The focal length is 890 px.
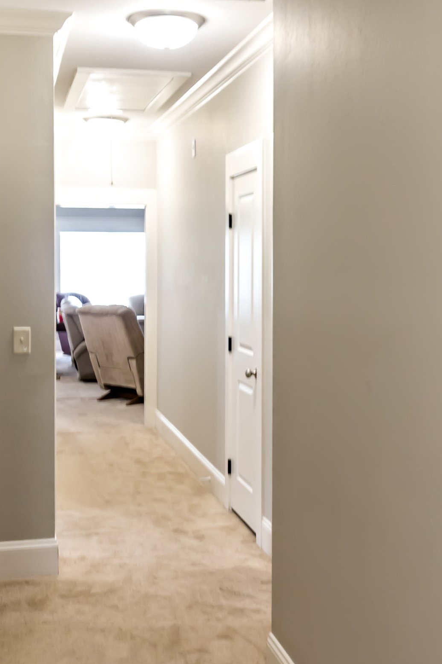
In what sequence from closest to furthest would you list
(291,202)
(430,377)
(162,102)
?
(430,377) < (291,202) < (162,102)

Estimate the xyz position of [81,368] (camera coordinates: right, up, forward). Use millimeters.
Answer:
(-1671, -427, 10756)

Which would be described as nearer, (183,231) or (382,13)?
(382,13)

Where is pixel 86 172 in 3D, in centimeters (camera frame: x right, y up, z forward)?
(-111, 131, 729)

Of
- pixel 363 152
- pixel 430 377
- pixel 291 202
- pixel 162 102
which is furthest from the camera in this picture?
pixel 162 102

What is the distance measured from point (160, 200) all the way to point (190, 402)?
1.95m

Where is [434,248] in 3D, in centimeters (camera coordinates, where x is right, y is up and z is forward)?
(45, 18, 187)

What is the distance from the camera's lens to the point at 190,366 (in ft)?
20.6

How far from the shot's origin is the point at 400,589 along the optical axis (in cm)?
207

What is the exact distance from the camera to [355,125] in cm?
229

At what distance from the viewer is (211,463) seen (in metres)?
5.65

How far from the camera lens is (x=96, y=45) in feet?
14.9

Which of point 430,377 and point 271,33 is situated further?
point 271,33

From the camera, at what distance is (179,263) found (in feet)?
21.7

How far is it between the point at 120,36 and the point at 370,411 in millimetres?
2805

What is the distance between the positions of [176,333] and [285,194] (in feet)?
13.0

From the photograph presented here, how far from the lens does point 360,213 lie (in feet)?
7.41

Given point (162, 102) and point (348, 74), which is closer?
point (348, 74)

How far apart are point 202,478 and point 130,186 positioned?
2.77 meters

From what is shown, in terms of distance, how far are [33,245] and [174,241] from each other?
2789 mm

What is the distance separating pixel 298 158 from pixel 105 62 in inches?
101

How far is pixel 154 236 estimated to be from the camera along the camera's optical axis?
746cm

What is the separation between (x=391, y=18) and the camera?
2.06 m
